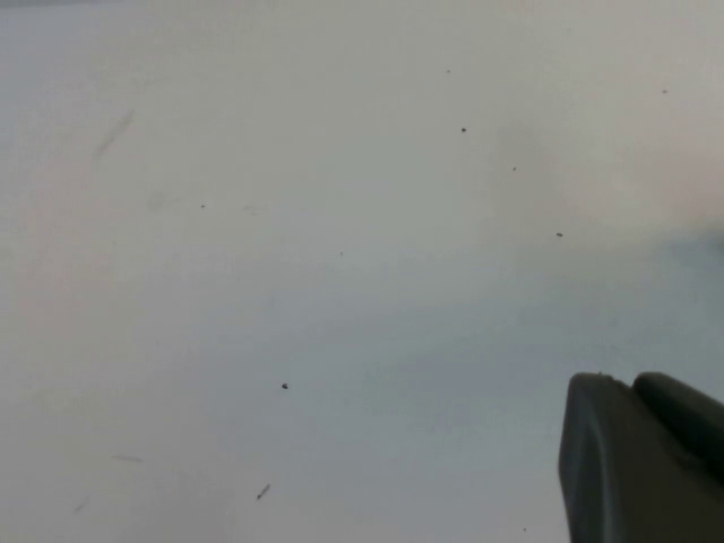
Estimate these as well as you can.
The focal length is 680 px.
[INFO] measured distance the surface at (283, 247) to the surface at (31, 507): 135 mm
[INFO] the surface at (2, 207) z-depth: 330 mm
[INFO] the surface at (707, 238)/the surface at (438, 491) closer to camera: The surface at (438, 491)
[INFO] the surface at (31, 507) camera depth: 228 mm
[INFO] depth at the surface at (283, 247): 294 mm
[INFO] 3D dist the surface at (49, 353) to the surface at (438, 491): 162 mm
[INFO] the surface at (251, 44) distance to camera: 427 mm
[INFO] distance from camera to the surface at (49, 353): 268 mm
